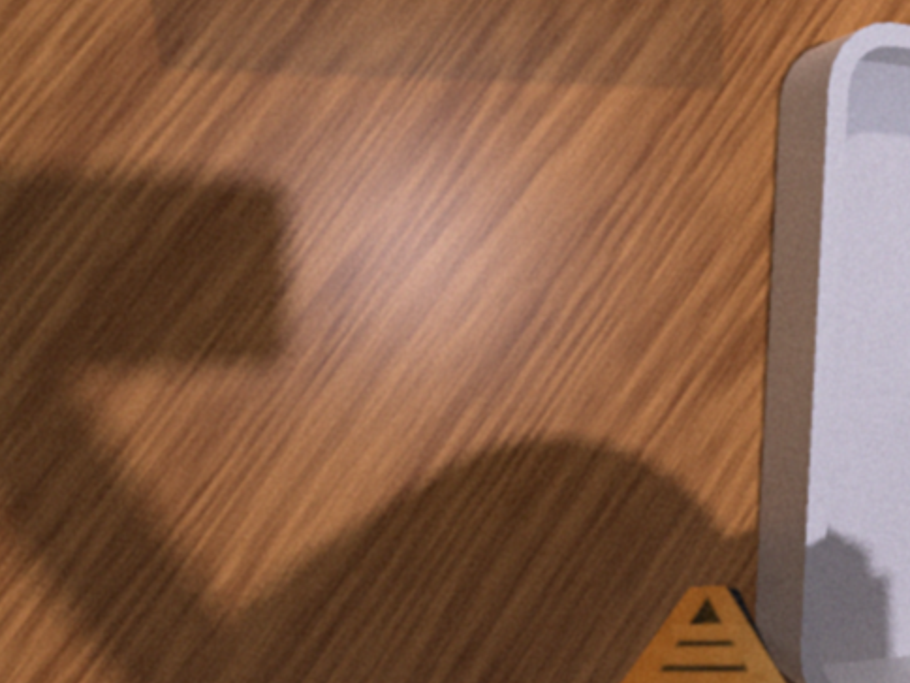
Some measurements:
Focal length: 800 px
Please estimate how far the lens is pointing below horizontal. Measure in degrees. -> 77°
